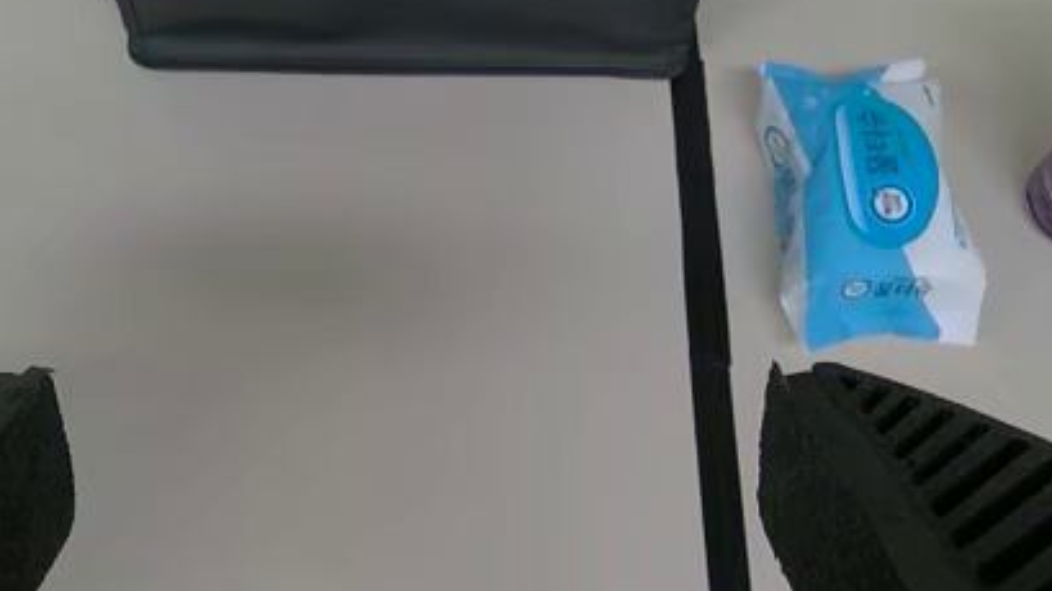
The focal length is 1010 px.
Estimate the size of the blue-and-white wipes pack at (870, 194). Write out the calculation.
True size ≈ 12.7 cm
Edges: (854, 72), (889, 331)
Size in pixels = √((889 − 854)² + (331 − 72)²) = 261 px
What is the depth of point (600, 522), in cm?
43.8
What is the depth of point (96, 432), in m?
0.451
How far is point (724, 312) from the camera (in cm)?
48.1
